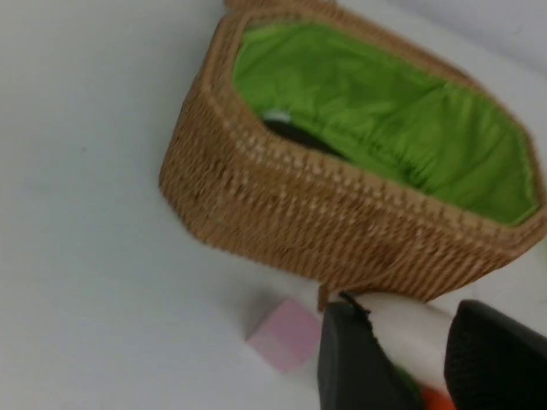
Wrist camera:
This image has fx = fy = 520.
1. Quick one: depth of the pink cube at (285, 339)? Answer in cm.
35.0 centimetres
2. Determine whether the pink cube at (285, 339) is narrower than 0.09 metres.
yes
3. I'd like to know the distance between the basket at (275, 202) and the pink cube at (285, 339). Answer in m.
0.091 metres
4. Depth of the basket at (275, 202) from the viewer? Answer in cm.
34.3 centimetres
